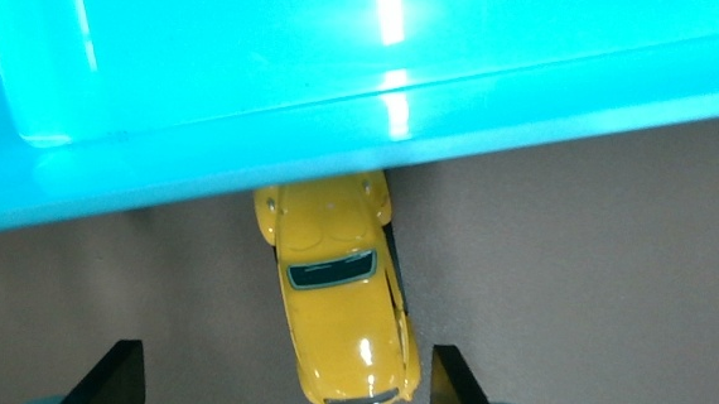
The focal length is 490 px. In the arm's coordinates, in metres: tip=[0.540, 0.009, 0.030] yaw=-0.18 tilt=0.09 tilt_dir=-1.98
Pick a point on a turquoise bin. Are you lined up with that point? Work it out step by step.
Turquoise bin: pixel (131, 42)
Where the gripper would land: (290, 362)
Error right in the picture ≈ -0.060 m
Error up in the picture ≈ 0.112 m
Picture right, in the arm's axes = (cos(yaw), sin(yaw)) = (cos(-0.18), sin(-0.18)) = (0.984, -0.179)
Picture up, in the arm's axes = (-sin(yaw), cos(yaw)) = (0.179, 0.984)
Move = error right × picture right + error up × picture up = -0.060 × (0.984, -0.179) + 0.112 × (0.179, 0.984) = (-0.039, 0.121) m
New position = tip + move = (0.540, 0.009) + (-0.039, 0.121) = (0.501, 0.130) m
Distance to move = √((-0.039)² + 0.121²) = 0.127 m
Lined up (within 0.02 m)? 0.127 ≥ 0.02, so no
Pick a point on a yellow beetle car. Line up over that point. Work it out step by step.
Yellow beetle car: pixel (328, 226)
Where the gripper would land: (290, 362)
Error right in the picture ≈ 0.014 m
Error up in the picture ≈ 0.048 m
Picture right, in the arm's axes = (cos(yaw), sin(yaw)) = (cos(-0.18), sin(-0.18)) = (0.984, -0.179)
Picture up, in the arm's axes = (-sin(yaw), cos(yaw)) = (0.179, 0.984)
Move = error right × picture right + error up × picture up = 0.014 × (0.984, -0.179) + 0.048 × (0.179, 0.984) = (0.022, 0.045) m
New position = tip + move = (0.540, 0.009) + (0.022, 0.045) = (0.562, 0.054) m
Distance to move = √(0.022² + 0.045²) = 0.050 m
Lined up to begin with (within 0.02 m)? 0.050 ≥ 0.02, so no
